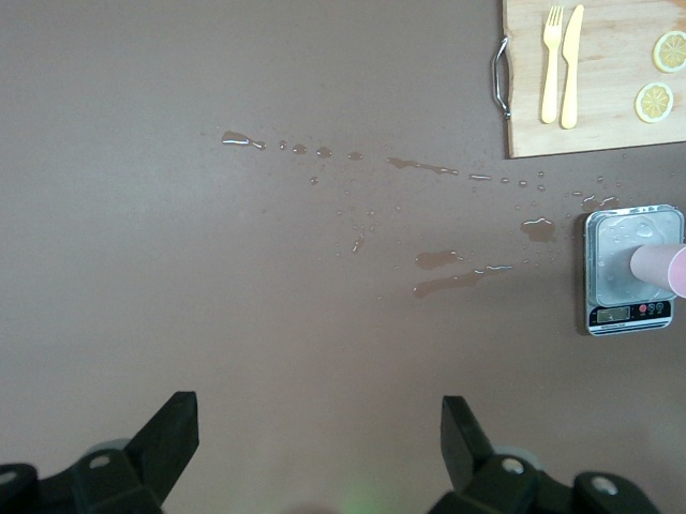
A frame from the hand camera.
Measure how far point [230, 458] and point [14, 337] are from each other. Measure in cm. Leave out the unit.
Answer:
38.4
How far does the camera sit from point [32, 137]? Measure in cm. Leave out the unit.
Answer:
59.0
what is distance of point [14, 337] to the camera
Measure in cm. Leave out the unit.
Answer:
63.0
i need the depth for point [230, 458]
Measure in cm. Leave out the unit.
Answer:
68.5
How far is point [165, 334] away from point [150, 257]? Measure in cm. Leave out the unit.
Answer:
12.3
